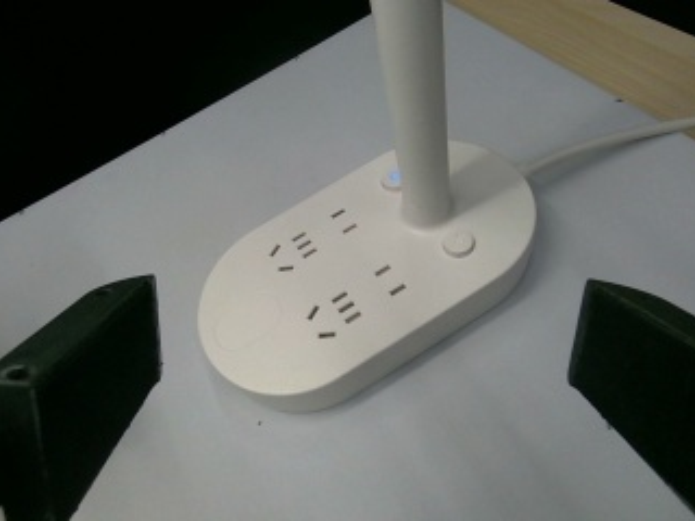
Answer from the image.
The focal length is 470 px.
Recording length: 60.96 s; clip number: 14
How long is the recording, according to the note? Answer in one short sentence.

The recording is 60.96 s long.

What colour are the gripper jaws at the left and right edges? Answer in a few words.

Very dark, almost black

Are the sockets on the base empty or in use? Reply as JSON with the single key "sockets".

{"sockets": "empty"}

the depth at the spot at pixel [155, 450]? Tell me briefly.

Depth: 23.3 cm.

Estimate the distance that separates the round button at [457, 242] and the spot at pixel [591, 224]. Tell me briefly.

About 8.2 cm.

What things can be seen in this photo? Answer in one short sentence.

The photo shows a base with power sockets, two round buttons, an upright post and a cable on a tabletop, with two gripper jaws at the edges.

